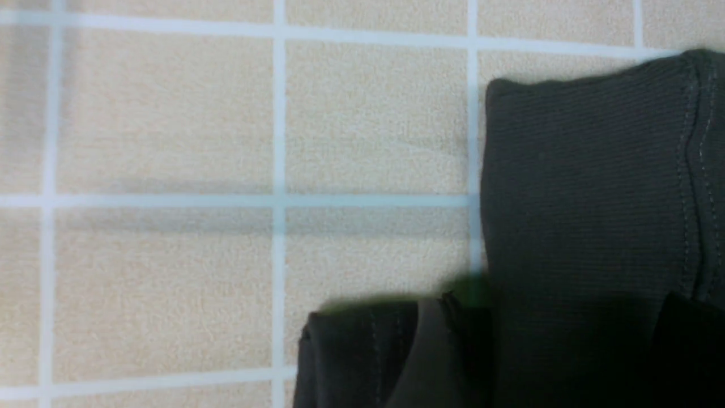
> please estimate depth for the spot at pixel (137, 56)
Roughly 0.104 m from the viewpoint.
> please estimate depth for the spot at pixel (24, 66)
Roughly 0.099 m from the viewpoint.
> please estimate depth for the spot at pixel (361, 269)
Roughly 0.111 m from the viewpoint.
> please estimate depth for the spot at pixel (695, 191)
Roughly 0.116 m from the viewpoint.
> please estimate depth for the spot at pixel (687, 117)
Roughly 0.118 m from the viewpoint.
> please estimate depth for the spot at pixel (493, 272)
Roughly 0.117 m from the viewpoint.
